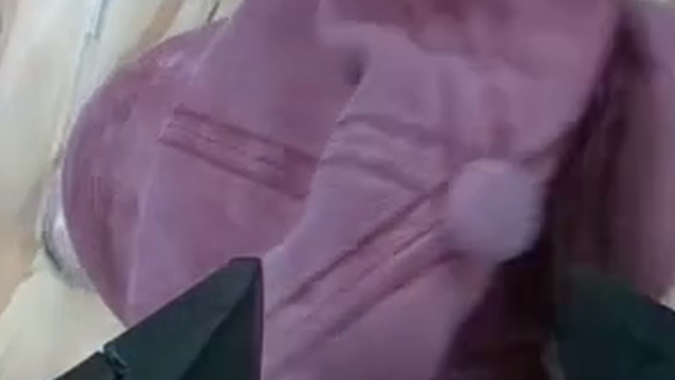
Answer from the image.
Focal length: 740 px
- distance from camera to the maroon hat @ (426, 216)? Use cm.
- 13.9 centimeters
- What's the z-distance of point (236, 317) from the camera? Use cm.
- 8.8 centimeters
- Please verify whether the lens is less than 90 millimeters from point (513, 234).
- no
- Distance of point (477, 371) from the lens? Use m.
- 0.150 meters
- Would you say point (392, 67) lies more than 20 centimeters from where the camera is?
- no
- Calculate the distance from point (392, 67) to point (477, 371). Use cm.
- 6.4 centimeters
